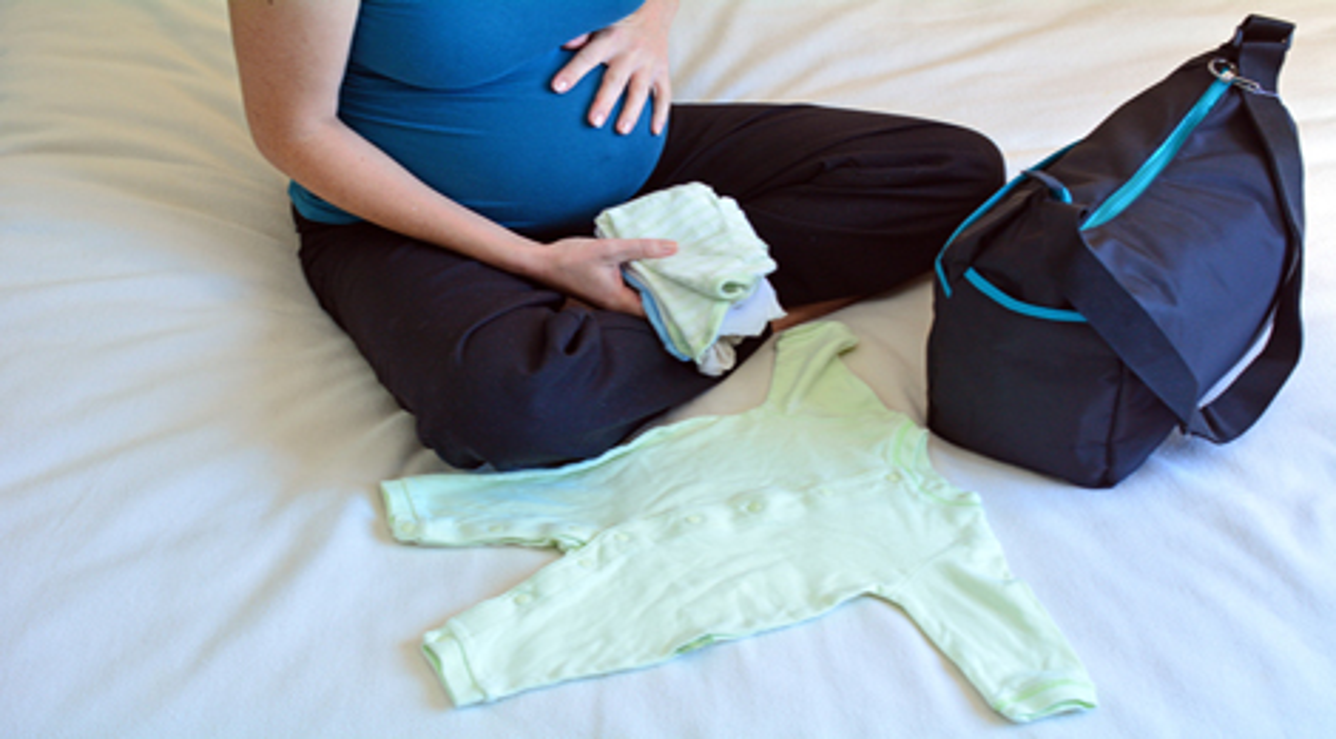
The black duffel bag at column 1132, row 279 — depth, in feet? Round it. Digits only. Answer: 4
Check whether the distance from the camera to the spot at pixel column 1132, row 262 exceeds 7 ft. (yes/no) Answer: no
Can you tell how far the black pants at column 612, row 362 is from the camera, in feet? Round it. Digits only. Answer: 4
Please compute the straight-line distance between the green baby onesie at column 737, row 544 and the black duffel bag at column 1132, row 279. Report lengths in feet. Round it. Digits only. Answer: 1
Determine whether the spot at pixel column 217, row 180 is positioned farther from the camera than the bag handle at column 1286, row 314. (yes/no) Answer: yes
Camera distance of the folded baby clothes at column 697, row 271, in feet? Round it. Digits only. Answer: 4
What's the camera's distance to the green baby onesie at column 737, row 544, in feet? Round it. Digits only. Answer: 4
